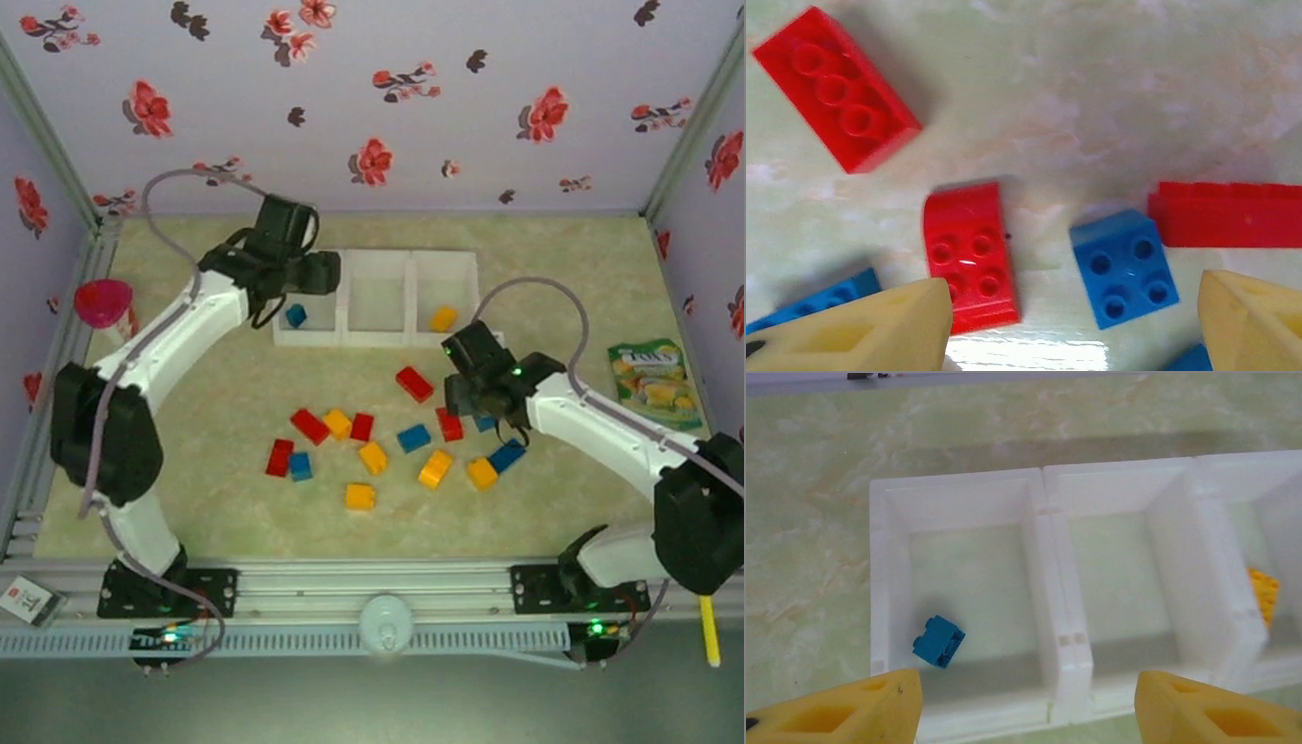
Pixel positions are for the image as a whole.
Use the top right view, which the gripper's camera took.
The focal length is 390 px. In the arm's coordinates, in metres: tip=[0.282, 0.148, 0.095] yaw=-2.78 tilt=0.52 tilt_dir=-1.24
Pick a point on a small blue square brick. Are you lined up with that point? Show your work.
Small blue square brick: at (1124, 266)
Going straight down, the gripper lands at: (1071, 250)
Gap right in the image ≈ 0.019 m
Gap up in the image ≈ -0.006 m
Image right, in the arm's axes = (cos(yaw), sin(yaw)) = (cos(-2.78), sin(-2.78)) = (-0.935, -0.354)
Image up, in the arm's axes = (-sin(yaw), cos(yaw)) = (0.354, -0.935)
Move = gap right × image right + gap up × image up = 0.019 × (-0.935, -0.354) + (-0.006) × (0.354, -0.935) = (-0.020, -0.001) m
Goal = tip + move = (0.282, 0.148) + (-0.020, -0.001) = (0.262, 0.147) m
Distance to move = √((-0.020)² + (-0.001)²) = 0.02002 m
Lined up (within 0.02 m)? 0.02002 ≥ 0.02, so no
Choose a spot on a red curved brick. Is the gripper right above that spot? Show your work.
Red curved brick: at (969, 254)
Going straight down, the gripper lands at: (1071, 250)
Gap right in the image ≈ -0.041 m
Gap up in the image ≈ -0.004 m
Image right, in the arm's axes = (cos(yaw), sin(yaw)) = (cos(-2.78), sin(-2.78)) = (-0.935, -0.354)
Image up, in the arm's axes = (-sin(yaw), cos(yaw)) = (0.354, -0.935)
Move = gap right × image right + gap up × image up = -0.041 × (-0.935, -0.354) + (-0.004) × (0.354, -0.935) = (0.037, 0.018) m
Goal = tip + move = (0.282, 0.148) + (0.037, 0.018) = (0.319, 0.166) m
Distance to move = √(0.037² + 0.018²) = 0.041 m
Lined up (within 0.02 m)? 0.041 ≥ 0.02, so no
